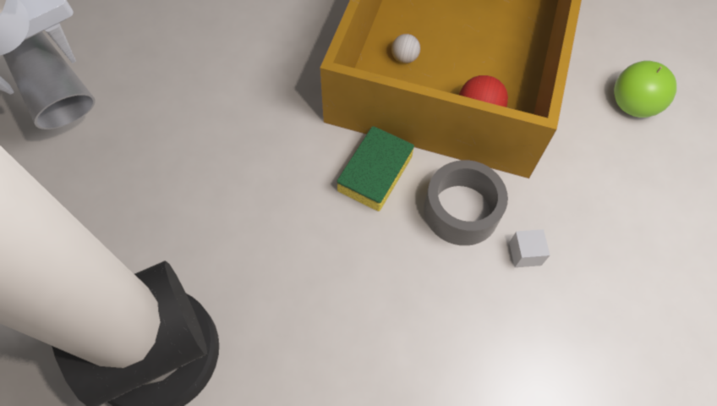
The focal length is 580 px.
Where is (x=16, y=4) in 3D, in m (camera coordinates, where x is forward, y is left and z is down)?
(0.566, 0.334, -0.193)

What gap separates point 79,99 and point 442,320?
0.544m

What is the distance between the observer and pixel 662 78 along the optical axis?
793mm

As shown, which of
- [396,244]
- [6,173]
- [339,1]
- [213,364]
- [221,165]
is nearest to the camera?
[6,173]

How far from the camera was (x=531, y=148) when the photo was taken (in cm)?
74.2

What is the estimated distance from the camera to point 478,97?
0.776m

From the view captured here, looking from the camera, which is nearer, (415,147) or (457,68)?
(415,147)

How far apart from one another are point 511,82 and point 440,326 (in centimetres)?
39.4

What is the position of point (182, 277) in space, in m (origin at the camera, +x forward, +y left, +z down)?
(0.729, 0.221, 0.094)

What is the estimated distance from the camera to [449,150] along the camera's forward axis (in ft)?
2.634

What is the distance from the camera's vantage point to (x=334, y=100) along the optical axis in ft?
2.568

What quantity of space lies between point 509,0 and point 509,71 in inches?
5.87

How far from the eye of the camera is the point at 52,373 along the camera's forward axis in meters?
0.673

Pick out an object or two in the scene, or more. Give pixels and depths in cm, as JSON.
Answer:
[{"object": "sponge", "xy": [374, 168], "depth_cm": 77.0}, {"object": "cube", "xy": [529, 248], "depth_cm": 71.6}, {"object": "ball", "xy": [405, 48], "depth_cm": 85.2}]

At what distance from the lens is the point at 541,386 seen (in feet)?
2.215

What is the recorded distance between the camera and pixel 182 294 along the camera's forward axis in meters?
0.623

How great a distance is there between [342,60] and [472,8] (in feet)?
0.936

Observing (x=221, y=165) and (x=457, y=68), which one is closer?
(x=221, y=165)
